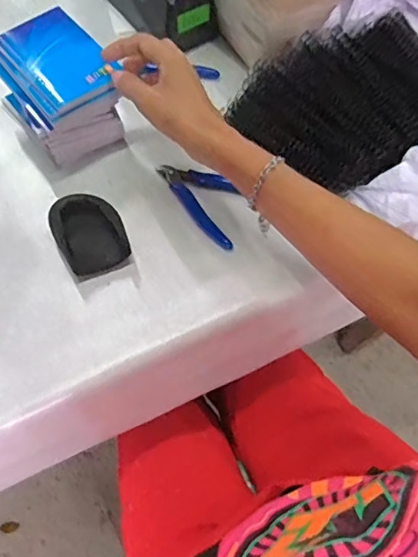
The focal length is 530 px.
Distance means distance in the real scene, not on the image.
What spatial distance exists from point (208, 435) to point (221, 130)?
36.9 cm

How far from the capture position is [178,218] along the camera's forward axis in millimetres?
536

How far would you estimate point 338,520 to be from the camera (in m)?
0.333

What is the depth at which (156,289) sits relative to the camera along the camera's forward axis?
0.499m

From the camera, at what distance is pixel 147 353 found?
475 mm

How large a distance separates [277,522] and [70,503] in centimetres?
82.7

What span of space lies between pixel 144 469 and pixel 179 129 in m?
0.387

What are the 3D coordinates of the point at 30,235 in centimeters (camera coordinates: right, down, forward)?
(-18.1, -4.3, 52.3)

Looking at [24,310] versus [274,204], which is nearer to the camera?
[274,204]

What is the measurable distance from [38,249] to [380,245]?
314mm

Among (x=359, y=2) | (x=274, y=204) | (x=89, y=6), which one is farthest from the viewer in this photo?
(x=89, y=6)

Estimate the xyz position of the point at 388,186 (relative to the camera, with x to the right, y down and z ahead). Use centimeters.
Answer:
(17.2, -9.0, 53.6)

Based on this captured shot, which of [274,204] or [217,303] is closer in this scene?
[274,204]

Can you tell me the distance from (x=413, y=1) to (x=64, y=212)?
43.9 cm

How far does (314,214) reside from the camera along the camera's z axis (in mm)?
424

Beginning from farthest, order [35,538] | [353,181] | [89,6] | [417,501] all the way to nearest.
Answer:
[35,538]
[89,6]
[353,181]
[417,501]

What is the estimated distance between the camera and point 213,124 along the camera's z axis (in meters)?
0.434

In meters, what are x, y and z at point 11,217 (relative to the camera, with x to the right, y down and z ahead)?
(-0.204, -0.063, 0.534)

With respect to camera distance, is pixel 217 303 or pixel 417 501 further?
pixel 217 303

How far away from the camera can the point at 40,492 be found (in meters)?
1.110

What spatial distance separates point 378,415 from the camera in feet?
3.886

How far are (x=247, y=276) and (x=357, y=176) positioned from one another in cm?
14.6

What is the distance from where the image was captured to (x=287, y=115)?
54.4cm
